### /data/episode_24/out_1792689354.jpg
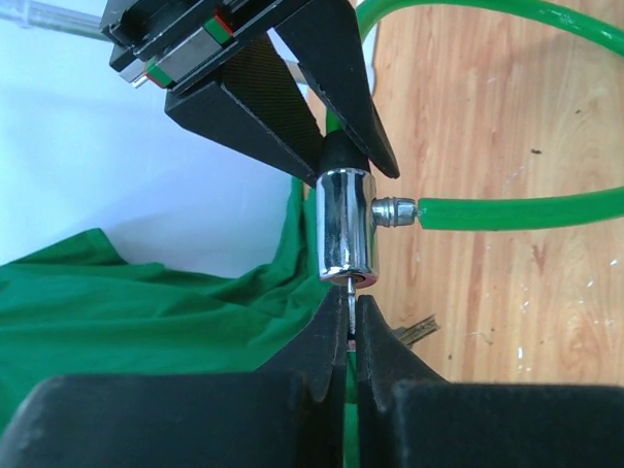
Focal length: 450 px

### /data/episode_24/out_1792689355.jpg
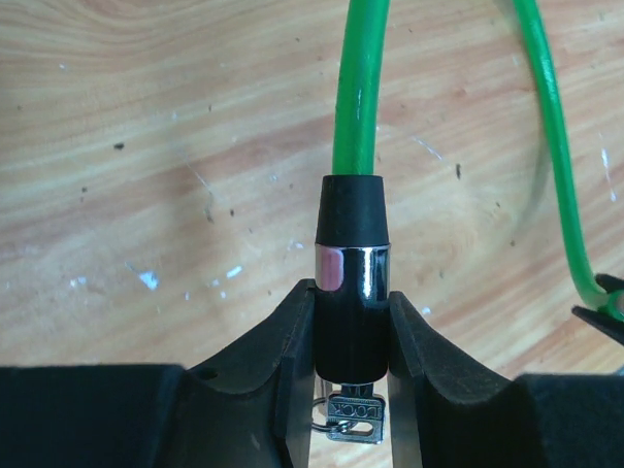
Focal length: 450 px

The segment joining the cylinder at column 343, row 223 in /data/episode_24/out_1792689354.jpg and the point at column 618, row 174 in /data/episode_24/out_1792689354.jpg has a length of 217 mm.
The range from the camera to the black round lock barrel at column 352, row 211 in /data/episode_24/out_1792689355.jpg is 118 mm.
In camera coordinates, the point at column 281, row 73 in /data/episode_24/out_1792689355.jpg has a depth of 240 mm.
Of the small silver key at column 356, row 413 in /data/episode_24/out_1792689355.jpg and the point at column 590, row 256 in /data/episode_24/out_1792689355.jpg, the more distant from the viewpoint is the point at column 590, row 256 in /data/episode_24/out_1792689355.jpg.
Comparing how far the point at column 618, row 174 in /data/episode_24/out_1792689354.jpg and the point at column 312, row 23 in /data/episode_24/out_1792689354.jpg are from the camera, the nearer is the point at column 312, row 23 in /data/episode_24/out_1792689354.jpg.
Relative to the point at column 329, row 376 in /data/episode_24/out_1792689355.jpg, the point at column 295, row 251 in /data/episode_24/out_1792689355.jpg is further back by 129 mm.
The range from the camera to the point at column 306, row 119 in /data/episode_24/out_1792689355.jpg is 246 mm.
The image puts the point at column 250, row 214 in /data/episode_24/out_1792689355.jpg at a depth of 241 mm.
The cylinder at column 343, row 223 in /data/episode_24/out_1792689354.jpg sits 151 mm from the camera.
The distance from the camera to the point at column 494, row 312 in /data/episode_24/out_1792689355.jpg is 302 mm.
